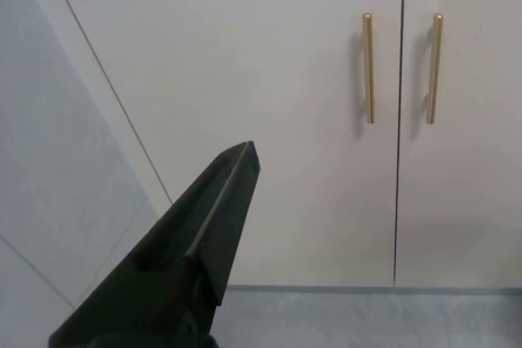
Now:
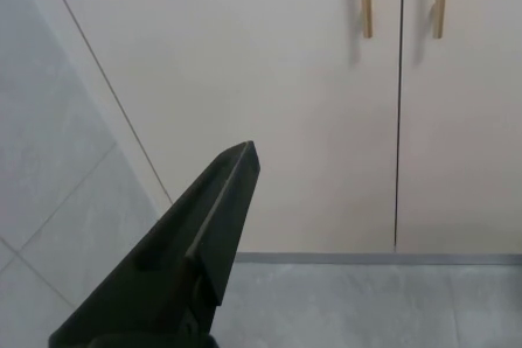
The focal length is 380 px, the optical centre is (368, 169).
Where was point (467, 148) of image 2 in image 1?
[458, 203]
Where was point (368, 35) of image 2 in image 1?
[371, 121]
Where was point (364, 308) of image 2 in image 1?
[366, 335]
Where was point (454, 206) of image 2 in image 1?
[447, 248]
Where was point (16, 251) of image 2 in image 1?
[69, 304]
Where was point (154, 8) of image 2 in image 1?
[186, 94]
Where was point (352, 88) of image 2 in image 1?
[356, 156]
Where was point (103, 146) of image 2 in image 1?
[135, 201]
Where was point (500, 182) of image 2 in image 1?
[488, 230]
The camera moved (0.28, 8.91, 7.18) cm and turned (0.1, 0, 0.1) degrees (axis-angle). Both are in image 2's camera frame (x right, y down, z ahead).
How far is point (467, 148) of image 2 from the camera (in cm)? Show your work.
Match in image 1: (458, 203)
Lens distortion: small
Without the rotation = (458, 203) rotated by (-0.1, 0, -0.1) degrees = (458, 204)
Shift in y = 204 − 148 = 56 px
Pixels from centre = 204 − 169 = 35 px
Depth = (focal length × move down − pixels from centre × move ahead) / shift = (380 × 8.91 − 35 × 7.18) / 56 = (3385.8 − 251.3) / 56 = 3134.5 / 56 = 56.0 cm
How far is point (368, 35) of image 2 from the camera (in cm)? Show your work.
Match in image 1: (371, 121)
Lens distortion: small
Without the rotation = (371, 121) rotated by (-0.1, 0, -0.1) degrees = (371, 122)
Shift in y = 122 − 35 = 87 px
Pixels from centre = 122 − 169 = -47 px
Depth = (focal length × move down − pixels from centre × move ahead) / shift = (380 × 8.91 − (-47) × 7.18) / 87 = (3385.8 − (-337.46)) / 87 = 3723.26 / 87 = 42.8 cm
